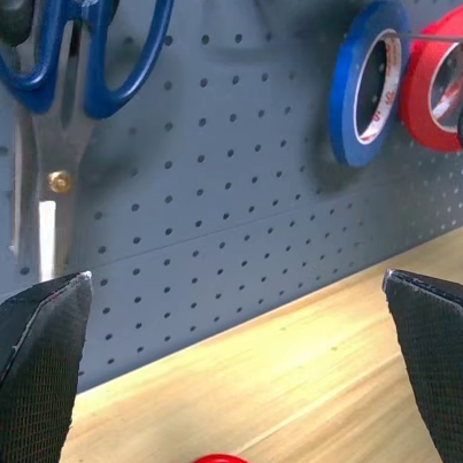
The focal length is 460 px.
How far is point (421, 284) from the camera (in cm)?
9.2
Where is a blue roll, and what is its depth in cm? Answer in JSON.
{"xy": [383, 18], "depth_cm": 31.3}
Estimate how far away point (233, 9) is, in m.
0.27
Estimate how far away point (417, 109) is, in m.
0.37
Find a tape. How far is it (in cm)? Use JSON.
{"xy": [423, 118], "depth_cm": 37.7}
